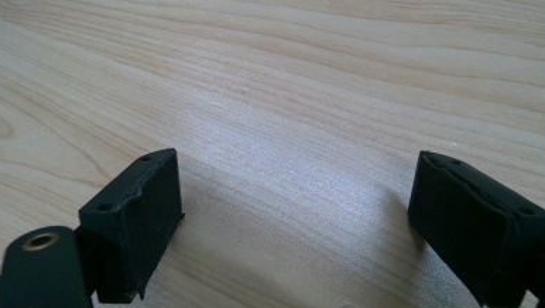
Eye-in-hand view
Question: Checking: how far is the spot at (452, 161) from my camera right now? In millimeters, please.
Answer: 81 mm.

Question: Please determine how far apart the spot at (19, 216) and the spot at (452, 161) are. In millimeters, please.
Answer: Looks like 134 mm.

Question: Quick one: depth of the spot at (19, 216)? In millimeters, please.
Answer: The depth is 100 mm.

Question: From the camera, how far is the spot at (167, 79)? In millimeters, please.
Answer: Depth: 128 mm.

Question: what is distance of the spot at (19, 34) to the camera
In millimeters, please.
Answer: Maybe 141 mm.

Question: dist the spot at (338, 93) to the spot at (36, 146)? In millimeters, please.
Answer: About 118 mm, straight-line.

